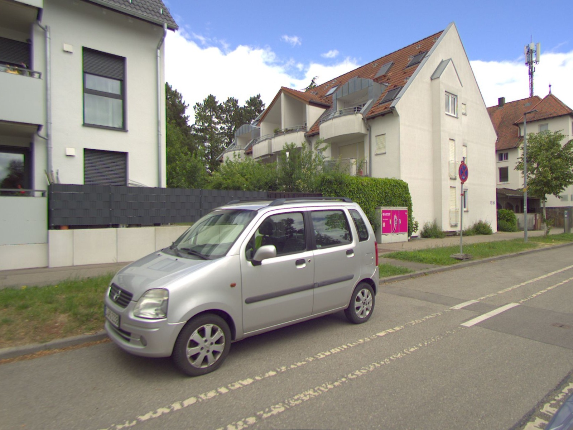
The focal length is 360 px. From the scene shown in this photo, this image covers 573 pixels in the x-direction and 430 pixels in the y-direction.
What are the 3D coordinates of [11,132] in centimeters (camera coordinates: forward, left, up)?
(965, 719, 209)

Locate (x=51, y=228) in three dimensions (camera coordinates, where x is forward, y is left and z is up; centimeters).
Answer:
(905, 577, -31)

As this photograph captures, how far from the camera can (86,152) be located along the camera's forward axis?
10.6m

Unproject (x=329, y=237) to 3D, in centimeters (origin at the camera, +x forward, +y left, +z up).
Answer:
(586, -72, -35)

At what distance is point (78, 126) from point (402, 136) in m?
14.2

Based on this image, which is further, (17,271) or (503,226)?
(503,226)

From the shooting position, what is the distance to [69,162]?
10.2 metres

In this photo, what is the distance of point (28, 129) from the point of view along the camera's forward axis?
30.7 ft

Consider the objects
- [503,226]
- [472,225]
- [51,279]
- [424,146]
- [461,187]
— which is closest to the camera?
[51,279]

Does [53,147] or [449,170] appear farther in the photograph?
[449,170]

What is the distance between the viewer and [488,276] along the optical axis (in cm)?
822

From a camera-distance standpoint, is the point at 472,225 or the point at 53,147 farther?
the point at 472,225

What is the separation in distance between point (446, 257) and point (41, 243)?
420 inches

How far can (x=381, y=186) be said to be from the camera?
53.1 ft

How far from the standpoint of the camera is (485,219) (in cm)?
2344

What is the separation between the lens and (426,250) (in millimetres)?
11947

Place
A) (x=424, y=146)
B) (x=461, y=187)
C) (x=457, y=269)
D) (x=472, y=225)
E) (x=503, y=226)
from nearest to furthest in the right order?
(x=457, y=269) → (x=424, y=146) → (x=461, y=187) → (x=472, y=225) → (x=503, y=226)

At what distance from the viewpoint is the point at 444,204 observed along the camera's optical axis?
19.5 meters

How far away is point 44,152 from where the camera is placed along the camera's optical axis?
9801 mm

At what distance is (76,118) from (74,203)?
2.59 meters

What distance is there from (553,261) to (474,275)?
179 inches

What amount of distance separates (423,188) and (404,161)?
7.25ft

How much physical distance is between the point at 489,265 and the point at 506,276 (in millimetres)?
1873
